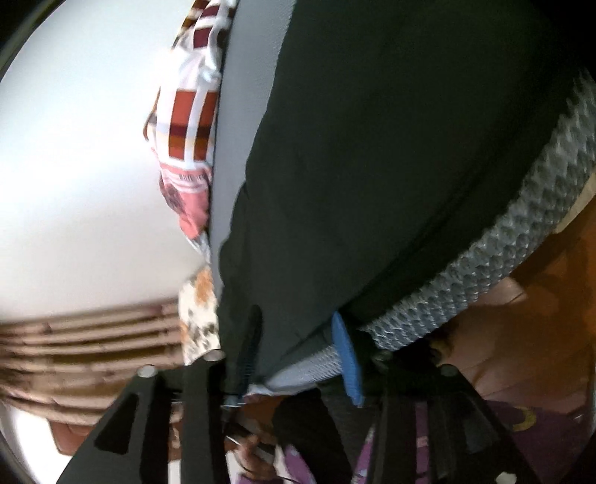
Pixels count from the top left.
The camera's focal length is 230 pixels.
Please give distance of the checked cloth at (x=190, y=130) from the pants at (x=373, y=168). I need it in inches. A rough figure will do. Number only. 19
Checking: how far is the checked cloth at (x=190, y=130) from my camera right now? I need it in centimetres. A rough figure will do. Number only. 41
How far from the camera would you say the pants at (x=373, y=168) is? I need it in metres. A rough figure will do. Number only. 0.09
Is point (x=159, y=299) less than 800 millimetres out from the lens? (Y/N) N
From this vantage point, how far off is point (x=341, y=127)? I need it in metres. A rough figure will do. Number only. 0.10
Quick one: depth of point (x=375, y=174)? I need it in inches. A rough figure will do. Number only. 3
